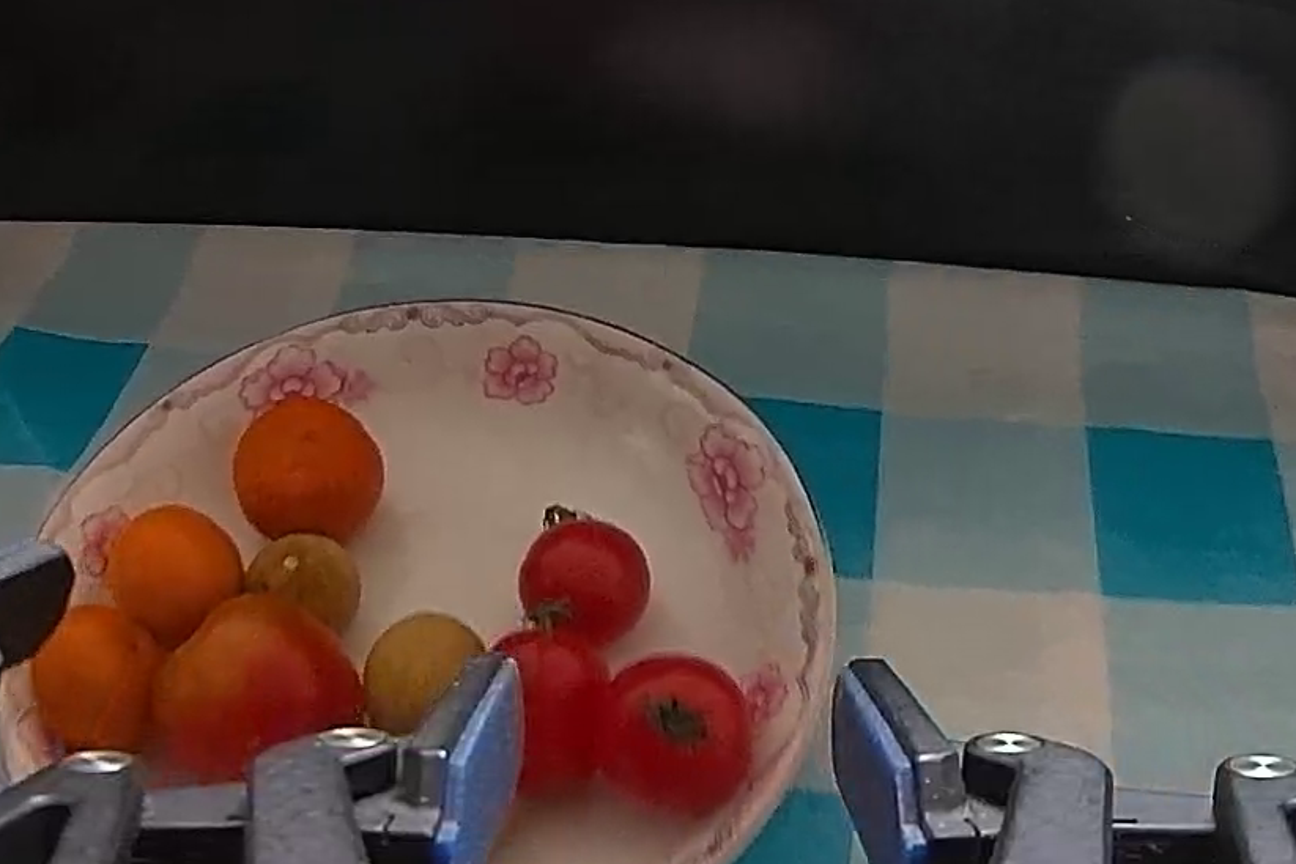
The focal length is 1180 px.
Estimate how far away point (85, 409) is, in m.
0.328
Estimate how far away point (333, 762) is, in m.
0.095
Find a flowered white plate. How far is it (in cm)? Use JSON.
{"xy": [495, 409], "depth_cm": 30.3}
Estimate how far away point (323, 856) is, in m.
0.077
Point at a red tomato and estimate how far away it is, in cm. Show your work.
Position in the image: (679, 745)
Edges: (664, 806), (695, 657)
Size in pixels = √((695 - 664)² + (806 - 657)²) = 152 px
True size ≈ 2.8 cm
Distance from the camera = focal length · true size / size in pixels = 1180 · 2.8 / 152 = 21.7 cm
